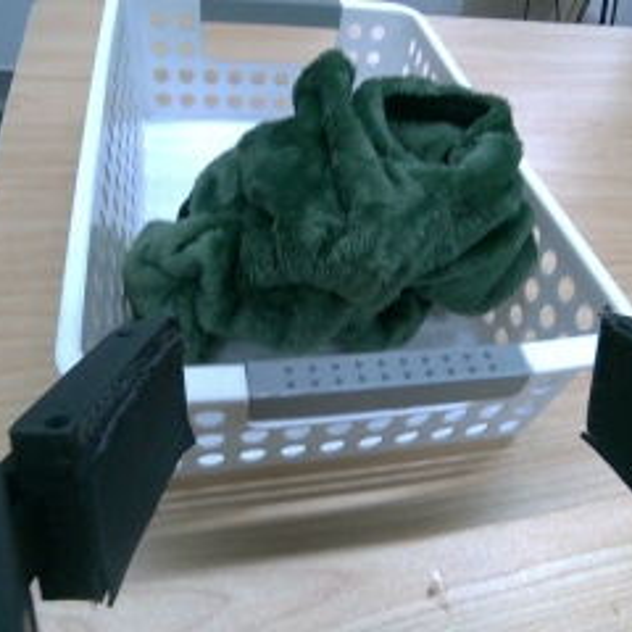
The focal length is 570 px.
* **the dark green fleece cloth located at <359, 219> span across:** 12.5 centimeters
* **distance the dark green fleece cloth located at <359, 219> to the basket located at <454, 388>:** 5.8 centimeters
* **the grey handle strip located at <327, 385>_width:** 1.5 centimeters
